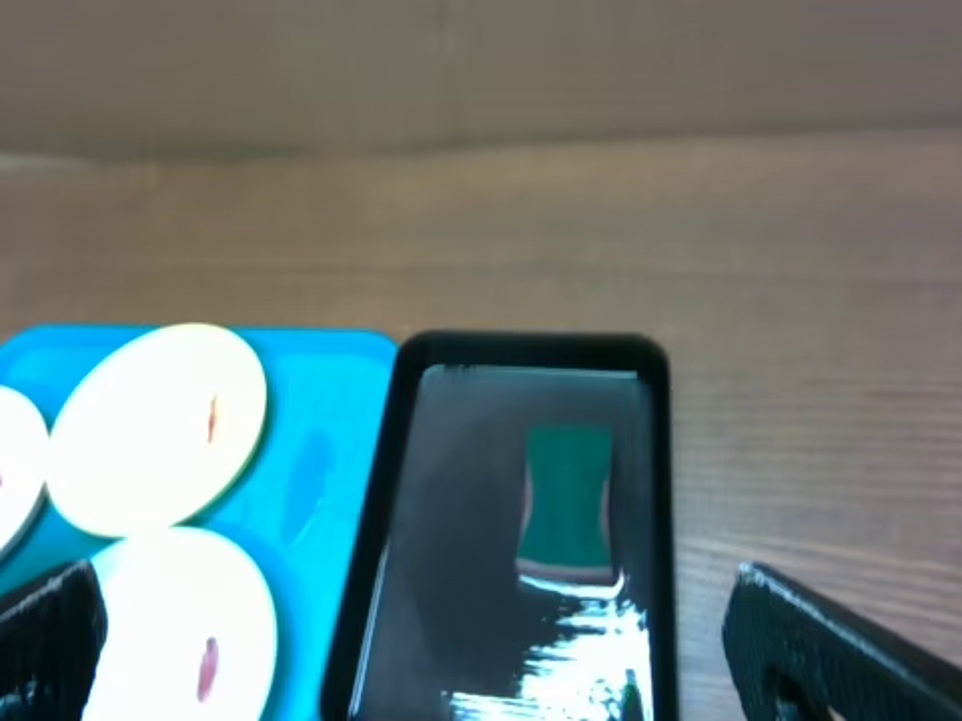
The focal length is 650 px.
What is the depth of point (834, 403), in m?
0.417
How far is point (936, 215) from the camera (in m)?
0.476
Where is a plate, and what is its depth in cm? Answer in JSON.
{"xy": [157, 431], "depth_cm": 52.5}
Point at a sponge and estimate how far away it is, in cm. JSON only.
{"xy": [562, 557], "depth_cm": 37.5}
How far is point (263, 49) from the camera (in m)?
0.604
